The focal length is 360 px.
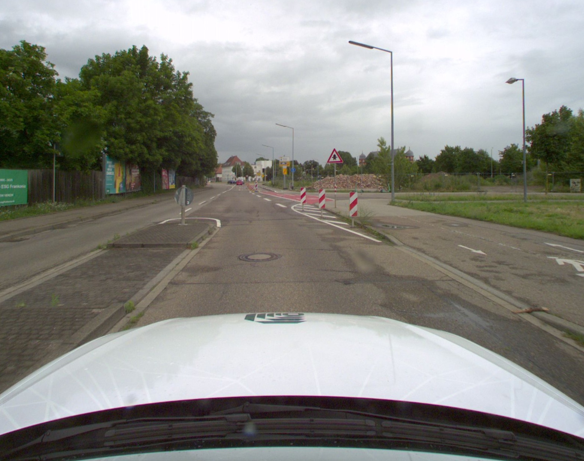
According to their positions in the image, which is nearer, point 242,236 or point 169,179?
point 242,236

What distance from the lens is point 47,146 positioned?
52.7ft

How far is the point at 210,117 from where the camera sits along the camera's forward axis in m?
60.5

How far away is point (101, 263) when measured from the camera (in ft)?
21.8

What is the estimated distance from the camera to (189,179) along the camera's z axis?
2275 inches

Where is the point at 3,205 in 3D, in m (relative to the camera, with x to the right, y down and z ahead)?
(-11.86, -1.01, 14.19)

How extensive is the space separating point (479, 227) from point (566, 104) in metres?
22.9

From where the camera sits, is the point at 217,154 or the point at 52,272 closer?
the point at 52,272

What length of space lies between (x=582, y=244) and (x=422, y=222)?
4.41 metres

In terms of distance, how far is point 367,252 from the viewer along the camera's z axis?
7489 mm

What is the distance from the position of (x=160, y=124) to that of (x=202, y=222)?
71.3 feet

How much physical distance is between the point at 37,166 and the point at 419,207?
1801cm

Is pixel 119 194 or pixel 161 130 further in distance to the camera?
pixel 161 130

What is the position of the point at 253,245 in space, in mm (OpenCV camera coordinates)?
(-898, 311, 8378)

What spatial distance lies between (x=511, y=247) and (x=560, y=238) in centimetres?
189

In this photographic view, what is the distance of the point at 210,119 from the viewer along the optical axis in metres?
60.0

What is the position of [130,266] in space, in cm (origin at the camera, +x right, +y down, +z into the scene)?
(-291, 62, 651)

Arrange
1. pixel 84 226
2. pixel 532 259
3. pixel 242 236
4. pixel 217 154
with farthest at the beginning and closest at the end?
1. pixel 217 154
2. pixel 84 226
3. pixel 242 236
4. pixel 532 259

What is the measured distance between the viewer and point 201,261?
688 cm

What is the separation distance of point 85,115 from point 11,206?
5.53m

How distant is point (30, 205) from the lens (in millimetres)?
15778

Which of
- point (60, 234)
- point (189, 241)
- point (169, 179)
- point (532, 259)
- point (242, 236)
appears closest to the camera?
point (532, 259)

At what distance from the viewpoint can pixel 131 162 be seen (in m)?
27.1
